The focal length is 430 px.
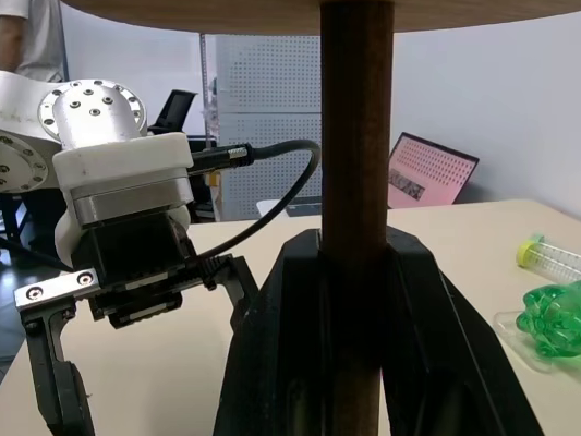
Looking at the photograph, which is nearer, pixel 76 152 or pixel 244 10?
pixel 244 10

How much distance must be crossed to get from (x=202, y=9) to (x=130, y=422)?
0.275 metres

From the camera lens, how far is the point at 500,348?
62 millimetres

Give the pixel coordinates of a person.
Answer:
(19, 5)

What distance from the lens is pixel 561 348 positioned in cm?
34.3

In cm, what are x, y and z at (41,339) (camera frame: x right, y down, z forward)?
(-10.3, 5.0, 18.2)

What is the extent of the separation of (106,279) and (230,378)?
145mm

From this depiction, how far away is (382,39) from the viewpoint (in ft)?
0.235

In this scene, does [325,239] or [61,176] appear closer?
[325,239]

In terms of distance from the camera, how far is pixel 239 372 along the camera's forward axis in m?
0.063

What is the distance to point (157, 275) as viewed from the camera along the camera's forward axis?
198 millimetres

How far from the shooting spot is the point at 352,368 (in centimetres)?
8.3

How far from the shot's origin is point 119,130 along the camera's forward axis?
0.755 ft

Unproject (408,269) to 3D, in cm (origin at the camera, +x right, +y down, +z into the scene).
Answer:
(2.0, 0.9, 7.3)

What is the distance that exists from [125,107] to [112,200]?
0.325 feet

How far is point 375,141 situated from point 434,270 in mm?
24

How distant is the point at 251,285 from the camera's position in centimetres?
22.4

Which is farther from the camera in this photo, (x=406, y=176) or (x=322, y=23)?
(x=406, y=176)
